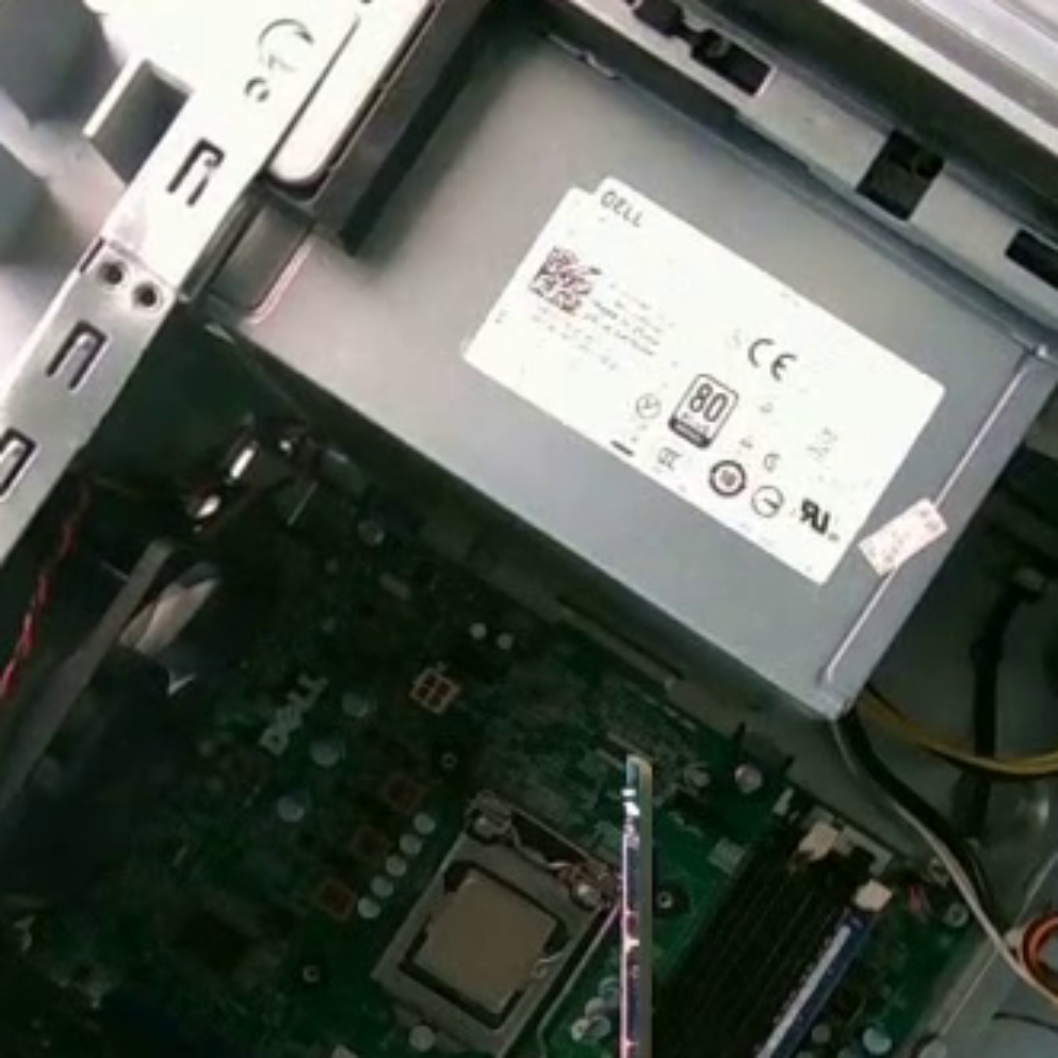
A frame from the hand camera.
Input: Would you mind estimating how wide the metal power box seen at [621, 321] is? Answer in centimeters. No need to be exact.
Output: Probably around 8 cm.
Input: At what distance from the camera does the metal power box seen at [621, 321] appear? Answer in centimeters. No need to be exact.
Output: Approximately 23 cm.
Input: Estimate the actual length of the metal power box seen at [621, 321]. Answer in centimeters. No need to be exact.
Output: About 12 cm.
